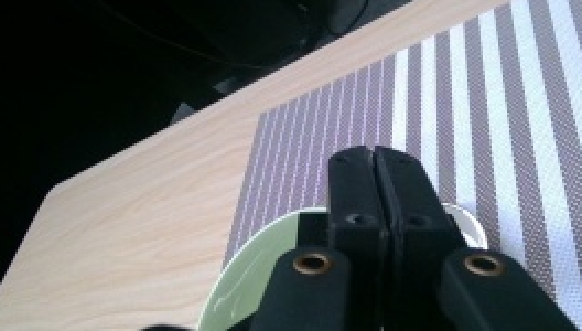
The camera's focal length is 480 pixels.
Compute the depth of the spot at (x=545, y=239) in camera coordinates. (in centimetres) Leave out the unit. 22.3
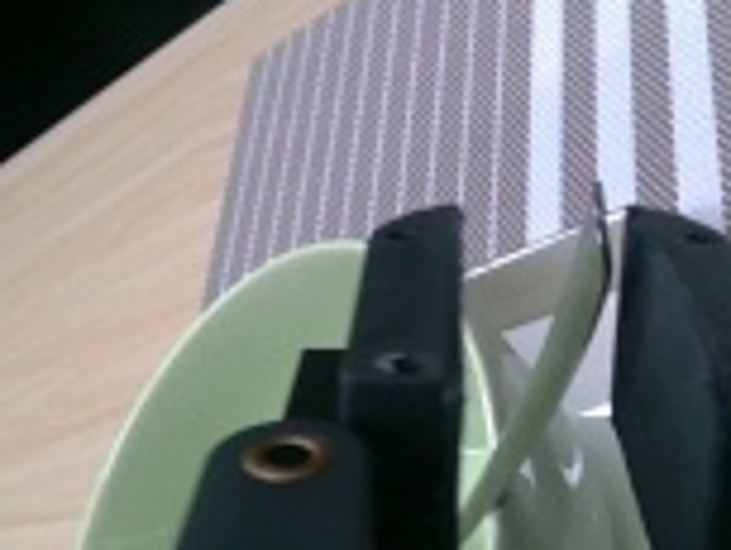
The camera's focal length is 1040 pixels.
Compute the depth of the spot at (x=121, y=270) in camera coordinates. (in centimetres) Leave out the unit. 44.9
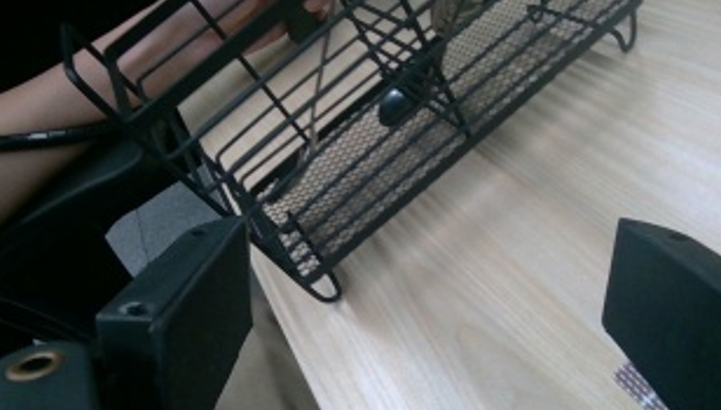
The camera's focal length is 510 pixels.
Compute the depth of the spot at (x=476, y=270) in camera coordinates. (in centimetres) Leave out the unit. 21.9
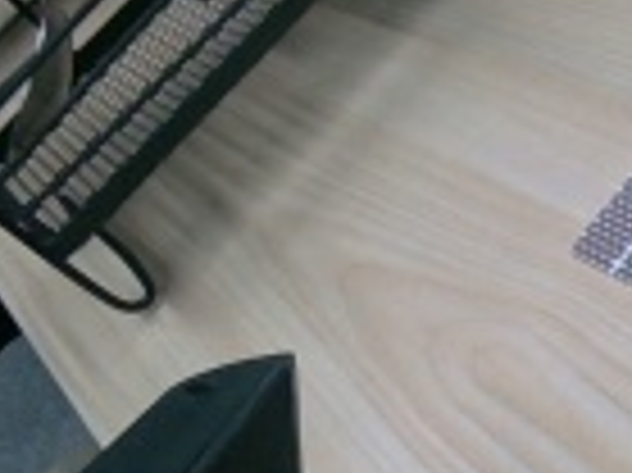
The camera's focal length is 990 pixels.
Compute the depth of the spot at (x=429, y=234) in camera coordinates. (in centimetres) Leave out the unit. 22.3
